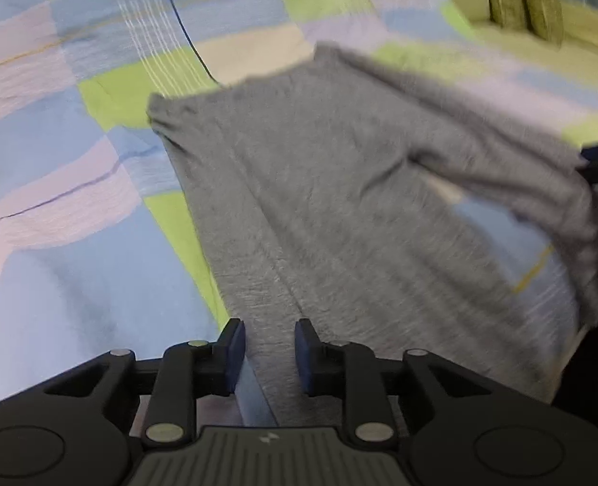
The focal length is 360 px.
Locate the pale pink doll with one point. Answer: I can't answer that: there isn't a pale pink doll in the photo.
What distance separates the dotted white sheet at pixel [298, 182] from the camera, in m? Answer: The camera can't see the dotted white sheet from here.
Give the pixel coordinates of a grey garment. Answer: [343, 201]
